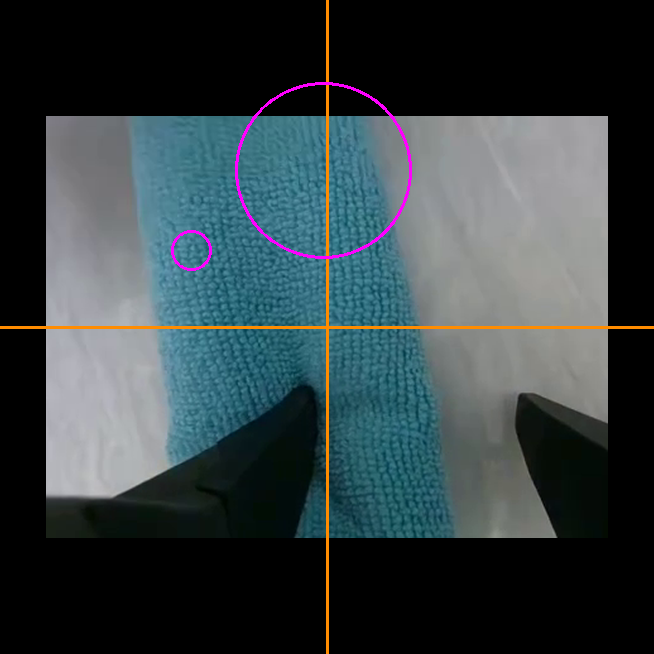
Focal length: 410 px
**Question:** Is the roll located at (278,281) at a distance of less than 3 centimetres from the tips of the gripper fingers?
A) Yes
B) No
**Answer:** B)

